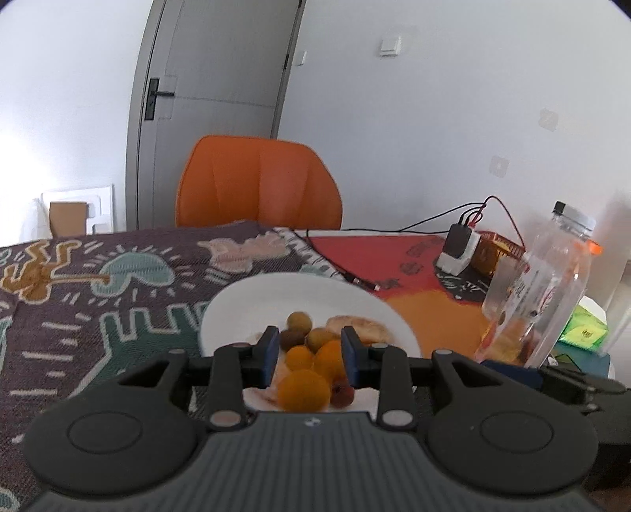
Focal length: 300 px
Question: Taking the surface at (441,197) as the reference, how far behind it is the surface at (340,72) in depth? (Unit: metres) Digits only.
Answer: 0.300

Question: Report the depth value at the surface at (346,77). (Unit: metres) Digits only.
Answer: 1.088

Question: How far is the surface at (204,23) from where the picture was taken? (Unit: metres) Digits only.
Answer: 1.090

